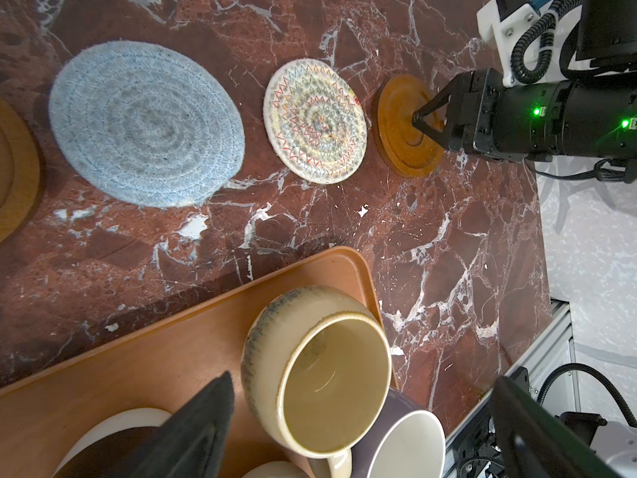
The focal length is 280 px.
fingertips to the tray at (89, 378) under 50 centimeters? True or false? true
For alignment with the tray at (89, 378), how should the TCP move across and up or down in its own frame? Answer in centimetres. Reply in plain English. Shift 17.0 centimeters left and 7.0 centimeters down.
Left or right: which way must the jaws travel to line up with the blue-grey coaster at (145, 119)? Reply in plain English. It's left for the blue-grey coaster.
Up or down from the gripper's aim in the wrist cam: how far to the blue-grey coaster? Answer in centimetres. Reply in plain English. Move 6.5 centimeters up.
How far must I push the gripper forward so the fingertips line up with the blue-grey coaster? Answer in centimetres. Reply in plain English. 14.3 centimeters in the pointing direction.
